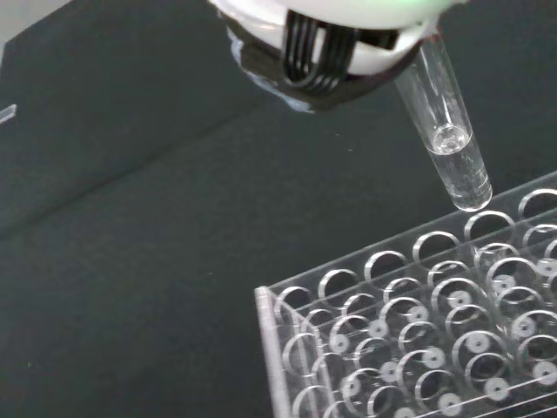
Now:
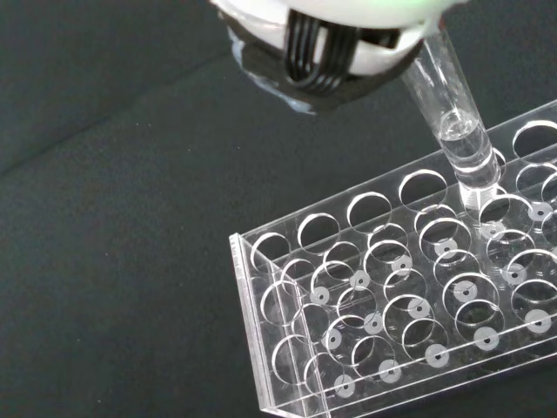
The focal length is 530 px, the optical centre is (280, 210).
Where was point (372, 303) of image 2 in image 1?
[388, 351]
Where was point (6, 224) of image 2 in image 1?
[44, 266]
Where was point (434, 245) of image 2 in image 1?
[448, 299]
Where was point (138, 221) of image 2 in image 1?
[168, 267]
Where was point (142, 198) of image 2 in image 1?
[172, 244]
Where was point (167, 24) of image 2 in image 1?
[197, 81]
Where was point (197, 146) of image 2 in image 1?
[225, 197]
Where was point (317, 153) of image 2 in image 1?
[337, 206]
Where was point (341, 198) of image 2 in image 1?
[360, 255]
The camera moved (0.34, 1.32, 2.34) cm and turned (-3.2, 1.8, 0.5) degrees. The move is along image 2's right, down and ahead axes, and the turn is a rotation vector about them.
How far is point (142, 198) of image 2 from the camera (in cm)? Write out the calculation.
Same point in image 1: (172, 244)
Lens distortion: small
Corrected for the turn = (172, 244) rotated by (3.2, -1.8, -0.5) degrees = (155, 216)
Shift in y = 216 - 198 = 18 px
Pixels from centre = 216 - 210 = 6 px
Depth = (focal length * move down - pixels from centre * move ahead) / shift = (530 * 1.32 - 6 * 2.34) / 18 = (699.6 - 14.04) / 18 = 685.56 / 18 = 38.1 cm
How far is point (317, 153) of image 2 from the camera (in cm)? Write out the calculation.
Same point in image 1: (337, 206)
Lens distortion: small
Corrected for the turn = (337, 206) rotated by (3.2, -1.8, -0.5) degrees = (320, 176)
Shift in y = 176 - 153 = 23 px
Pixels from centre = 176 - 210 = -34 px
Depth = (focal length * move down - pixels from centre * move ahead) / shift = (530 * 1.32 - (-34) * 2.34) / 23 = (699.6 - (-79.56)) / 23 = 779.16 / 23 = 33.9 cm
